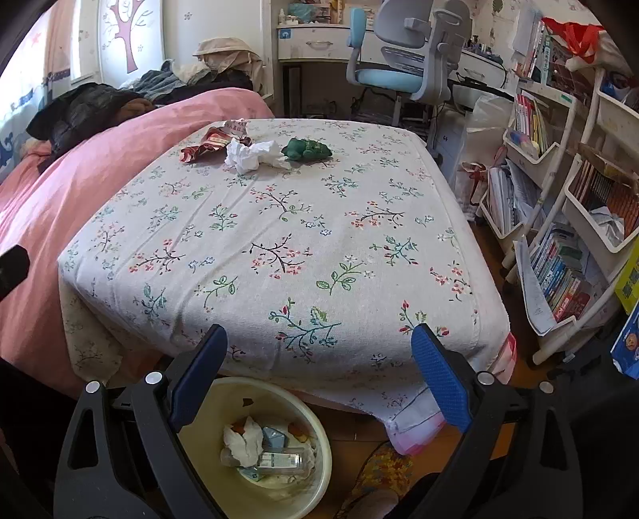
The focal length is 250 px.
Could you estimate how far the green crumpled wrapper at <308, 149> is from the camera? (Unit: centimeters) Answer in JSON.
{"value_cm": 31.3}

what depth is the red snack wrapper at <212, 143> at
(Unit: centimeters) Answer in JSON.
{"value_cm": 31.7}

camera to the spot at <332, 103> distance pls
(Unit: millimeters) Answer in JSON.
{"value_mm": 1449}

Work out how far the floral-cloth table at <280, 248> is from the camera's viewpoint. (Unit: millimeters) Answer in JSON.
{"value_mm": 203}

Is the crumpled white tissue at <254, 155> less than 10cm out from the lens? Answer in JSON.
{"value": false}

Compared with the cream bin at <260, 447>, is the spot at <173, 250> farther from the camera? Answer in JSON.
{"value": false}

